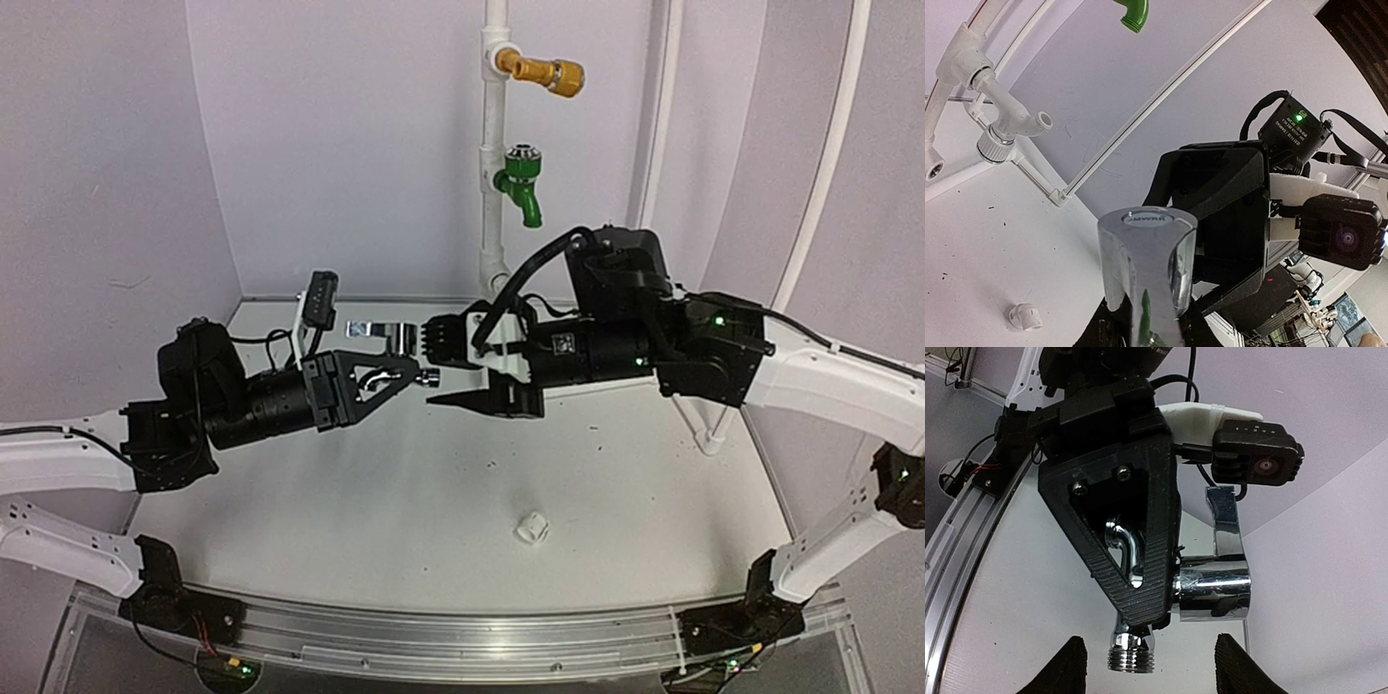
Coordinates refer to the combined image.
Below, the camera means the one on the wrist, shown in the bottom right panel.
Operator: How far would the fingers have to move in a straight line to touch the silver tap located at (1215, 589) in m? Just the number.
Robot: 0.034
